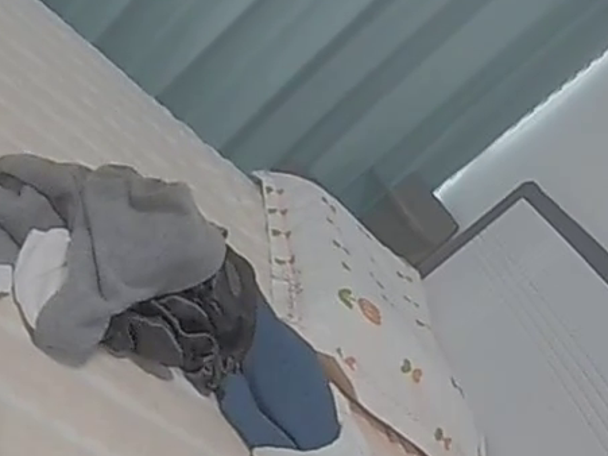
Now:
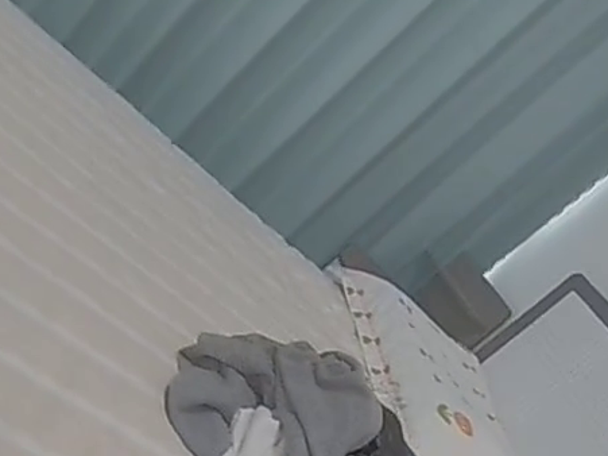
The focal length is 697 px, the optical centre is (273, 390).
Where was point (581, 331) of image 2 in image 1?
[530, 237]
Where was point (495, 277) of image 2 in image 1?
[445, 194]
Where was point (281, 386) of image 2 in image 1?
[81, 203]
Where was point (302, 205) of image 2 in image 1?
[234, 114]
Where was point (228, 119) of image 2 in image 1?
[154, 22]
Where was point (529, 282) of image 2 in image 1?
[479, 195]
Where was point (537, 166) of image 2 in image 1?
[489, 75]
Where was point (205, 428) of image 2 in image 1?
out of view
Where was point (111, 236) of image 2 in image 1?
out of view
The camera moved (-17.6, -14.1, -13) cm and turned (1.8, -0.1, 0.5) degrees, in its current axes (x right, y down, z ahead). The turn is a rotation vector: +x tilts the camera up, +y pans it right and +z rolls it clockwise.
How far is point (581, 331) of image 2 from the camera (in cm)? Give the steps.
In image 1: (530, 237)
Lens distortion: too large to triangulate
Depth ≈ 154.7 cm
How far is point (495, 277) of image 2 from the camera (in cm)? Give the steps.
In image 1: (445, 194)
Lens distortion: too large to triangulate
Depth ≈ 194.4 cm
